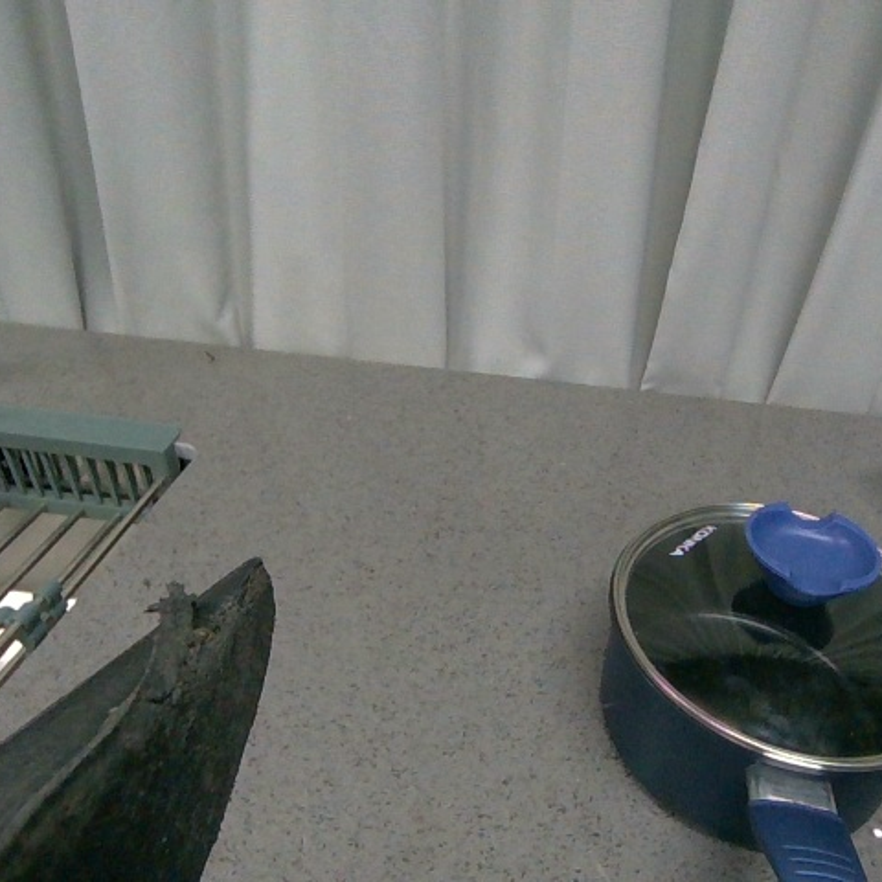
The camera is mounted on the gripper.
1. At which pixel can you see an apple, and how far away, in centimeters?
not in view
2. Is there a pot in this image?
yep
